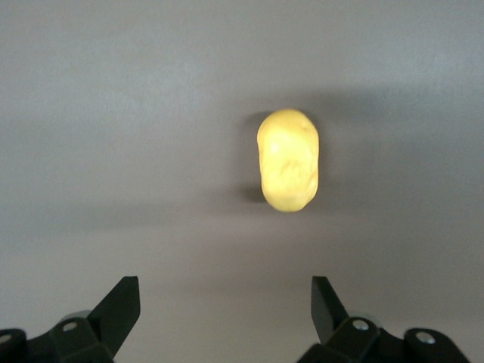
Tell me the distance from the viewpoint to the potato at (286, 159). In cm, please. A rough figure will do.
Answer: approximately 24 cm
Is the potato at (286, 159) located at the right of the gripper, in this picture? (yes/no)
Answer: yes
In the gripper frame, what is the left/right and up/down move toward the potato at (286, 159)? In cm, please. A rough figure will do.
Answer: 5 cm to the right, 8 cm up
